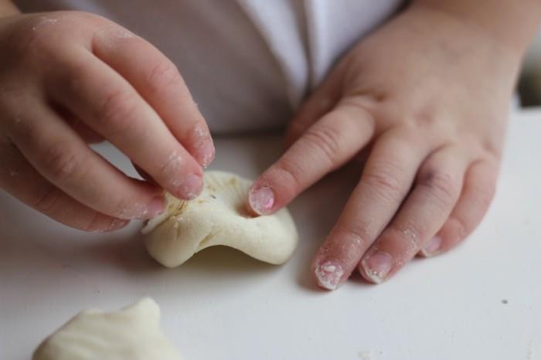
Operator: How far away from the viewer does the point at column 255, row 79 sit? [cm]
Robot: 40.3
Operator: i need the depth for the point at column 478, row 173
[cm]
Robot: 36.5
Operator: What's farther from the viewpoint: the dough @ column 219, row 225 or the point at column 431, row 140?
Robot: point at column 431, row 140
Operator: For this image, determine the depth of the point at column 464, row 261. [cm]
Robot: 33.5
